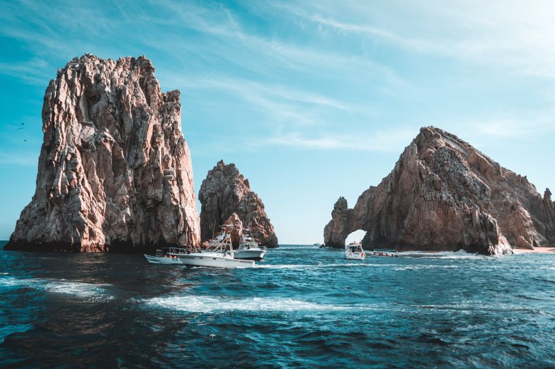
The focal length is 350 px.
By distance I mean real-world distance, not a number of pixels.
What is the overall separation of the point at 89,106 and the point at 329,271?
192ft

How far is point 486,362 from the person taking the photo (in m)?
11.5

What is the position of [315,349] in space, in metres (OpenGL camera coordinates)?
(1.38, -5.95, -12.77)

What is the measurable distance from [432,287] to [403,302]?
27.7ft

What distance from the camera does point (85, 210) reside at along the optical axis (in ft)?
202

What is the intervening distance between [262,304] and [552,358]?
14.0m

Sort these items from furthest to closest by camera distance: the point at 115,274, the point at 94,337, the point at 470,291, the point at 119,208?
the point at 119,208 → the point at 115,274 → the point at 470,291 → the point at 94,337

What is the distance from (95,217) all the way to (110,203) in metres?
4.48

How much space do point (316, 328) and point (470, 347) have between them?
234 inches

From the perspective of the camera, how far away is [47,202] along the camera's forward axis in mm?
61969

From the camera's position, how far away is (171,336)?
13883 mm

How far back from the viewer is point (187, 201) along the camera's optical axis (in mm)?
76062

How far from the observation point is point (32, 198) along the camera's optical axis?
6525 centimetres

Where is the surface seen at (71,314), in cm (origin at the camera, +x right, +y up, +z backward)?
(-986, -622, -1689)

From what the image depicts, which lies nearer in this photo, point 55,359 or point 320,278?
point 55,359

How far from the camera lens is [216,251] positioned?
4812cm

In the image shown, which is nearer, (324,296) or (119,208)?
(324,296)

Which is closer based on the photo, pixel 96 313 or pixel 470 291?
pixel 96 313

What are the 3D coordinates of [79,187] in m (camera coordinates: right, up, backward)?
(-34.99, -0.58, -62.53)

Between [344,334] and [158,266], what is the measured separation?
34927 millimetres

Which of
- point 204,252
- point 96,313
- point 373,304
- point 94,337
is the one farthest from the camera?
point 204,252

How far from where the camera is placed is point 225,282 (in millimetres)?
31219

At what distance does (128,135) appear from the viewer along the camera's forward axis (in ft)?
242
